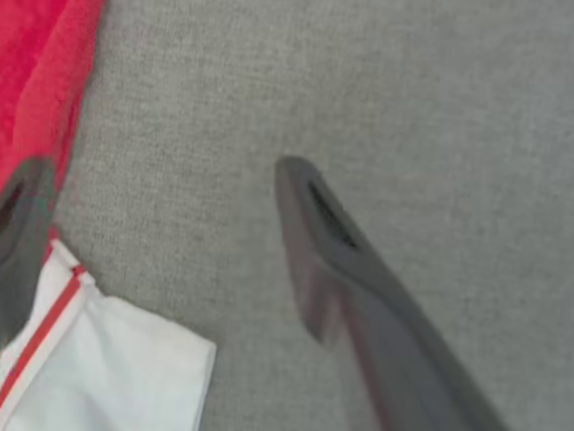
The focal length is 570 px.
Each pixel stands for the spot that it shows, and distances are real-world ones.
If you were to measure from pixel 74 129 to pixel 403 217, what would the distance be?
11.7cm

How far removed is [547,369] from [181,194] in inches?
5.35

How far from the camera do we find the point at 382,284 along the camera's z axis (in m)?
0.09

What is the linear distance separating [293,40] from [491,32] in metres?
0.07

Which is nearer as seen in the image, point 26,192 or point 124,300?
point 26,192

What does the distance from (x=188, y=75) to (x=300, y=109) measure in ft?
0.13

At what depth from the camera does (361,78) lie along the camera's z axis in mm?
200

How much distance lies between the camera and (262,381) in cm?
20.4

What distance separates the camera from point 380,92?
201 mm

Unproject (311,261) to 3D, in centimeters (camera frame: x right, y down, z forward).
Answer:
(0.3, 0.7, 9.1)

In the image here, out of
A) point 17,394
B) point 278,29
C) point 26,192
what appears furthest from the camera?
point 278,29

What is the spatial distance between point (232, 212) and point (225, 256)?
16 mm

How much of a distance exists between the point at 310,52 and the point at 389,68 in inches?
1.08

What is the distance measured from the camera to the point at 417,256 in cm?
20.8

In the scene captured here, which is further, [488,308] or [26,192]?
[488,308]

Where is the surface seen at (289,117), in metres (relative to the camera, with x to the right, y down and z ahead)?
(0.001, -0.034, 0.197)

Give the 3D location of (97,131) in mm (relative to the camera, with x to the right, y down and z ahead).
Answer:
(-66, -29, 188)

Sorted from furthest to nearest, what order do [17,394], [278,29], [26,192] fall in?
[278,29], [17,394], [26,192]

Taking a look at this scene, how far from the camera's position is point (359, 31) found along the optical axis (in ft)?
0.65

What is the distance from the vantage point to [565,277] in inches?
8.52

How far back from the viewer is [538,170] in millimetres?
212

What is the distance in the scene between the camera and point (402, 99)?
0.665ft
